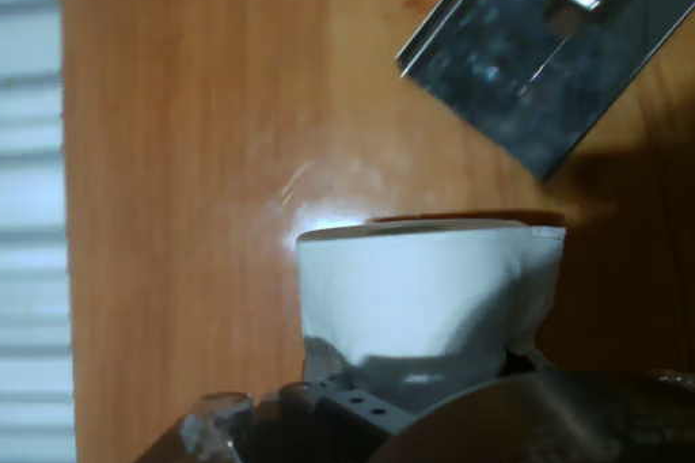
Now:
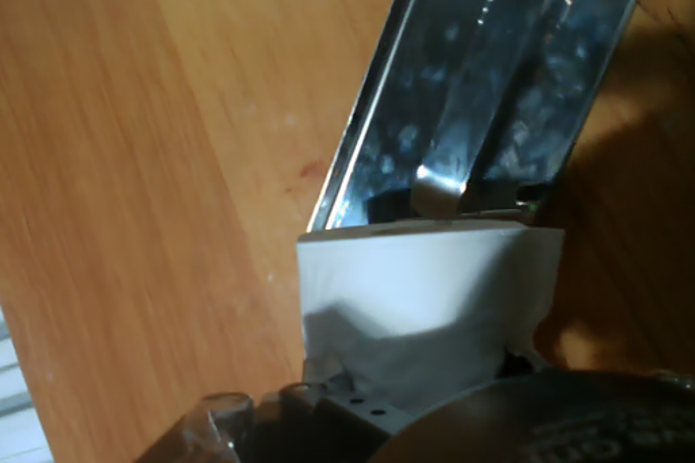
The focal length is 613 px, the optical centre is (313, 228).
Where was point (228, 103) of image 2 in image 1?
out of view
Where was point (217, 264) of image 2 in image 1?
[295, 70]
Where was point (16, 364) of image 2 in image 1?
[61, 119]
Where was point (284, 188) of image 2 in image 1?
[382, 13]
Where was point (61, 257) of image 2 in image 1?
[140, 25]
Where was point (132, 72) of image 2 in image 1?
out of view
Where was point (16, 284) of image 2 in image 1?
[85, 40]
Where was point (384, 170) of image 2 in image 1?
[490, 14]
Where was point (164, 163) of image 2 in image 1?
out of view
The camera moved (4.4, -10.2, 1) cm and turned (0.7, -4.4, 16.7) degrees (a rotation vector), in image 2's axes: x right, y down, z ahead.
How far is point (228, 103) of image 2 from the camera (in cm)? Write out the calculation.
Same point in image 1: out of view, so can't triangulate
Estimated depth: about 33.2 cm
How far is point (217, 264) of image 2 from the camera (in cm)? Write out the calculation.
Same point in image 1: (295, 70)
Lens distortion: small
Corrected for the turn = (295, 70) rotated by (-0.7, 4.4, -16.7) degrees = (298, 83)
Disparity in y = 83 - 264 = -181 px
Pixels from centre = 83 - 228 = -145 px
Depth = (focal length * move down - pixels from centre * move ahead) / disparity = (613 * (-10.2) - (-145) * 1) / (-181) = (-6252.6 - (-145)) / (-181) = -6107.6 / (-181) = 33.7 cm
